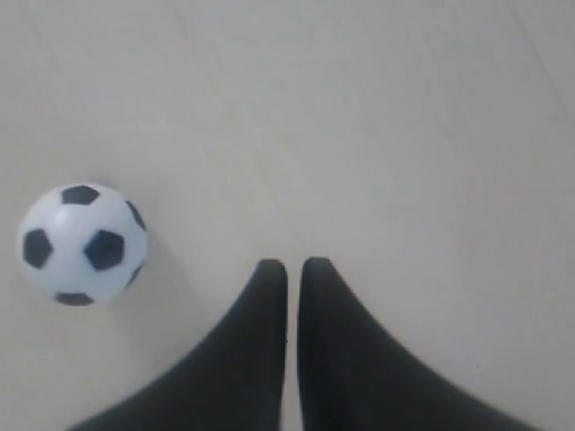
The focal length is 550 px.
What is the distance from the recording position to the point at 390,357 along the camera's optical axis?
0.079 meters

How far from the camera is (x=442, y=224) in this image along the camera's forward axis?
16.3 centimetres

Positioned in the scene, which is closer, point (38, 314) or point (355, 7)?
point (355, 7)

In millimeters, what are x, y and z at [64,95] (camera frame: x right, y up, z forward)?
(-66, 36, 164)

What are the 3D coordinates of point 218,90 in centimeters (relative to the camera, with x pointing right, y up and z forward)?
(-2.0, 3.6, 15.7)

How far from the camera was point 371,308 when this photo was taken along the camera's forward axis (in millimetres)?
177

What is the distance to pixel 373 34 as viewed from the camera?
145mm

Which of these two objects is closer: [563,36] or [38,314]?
[563,36]

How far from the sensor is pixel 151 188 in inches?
6.78

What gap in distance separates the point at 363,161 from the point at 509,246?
0.163 feet

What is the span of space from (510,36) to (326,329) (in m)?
0.098

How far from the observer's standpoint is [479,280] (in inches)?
6.62

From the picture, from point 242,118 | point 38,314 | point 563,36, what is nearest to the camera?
point 563,36

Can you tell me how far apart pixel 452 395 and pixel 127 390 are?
0.162 metres

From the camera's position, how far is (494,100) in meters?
0.147

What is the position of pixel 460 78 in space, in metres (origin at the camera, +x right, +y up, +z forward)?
(0.046, 0.037, 0.146)

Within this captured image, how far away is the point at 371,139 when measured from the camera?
156 mm

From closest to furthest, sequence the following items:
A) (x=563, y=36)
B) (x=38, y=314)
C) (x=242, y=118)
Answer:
(x=563, y=36) < (x=242, y=118) < (x=38, y=314)

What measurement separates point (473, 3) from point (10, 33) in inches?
5.09

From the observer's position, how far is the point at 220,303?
185 millimetres

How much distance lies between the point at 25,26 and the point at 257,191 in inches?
3.22

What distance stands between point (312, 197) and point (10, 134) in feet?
0.313

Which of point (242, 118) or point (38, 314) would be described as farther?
point (38, 314)
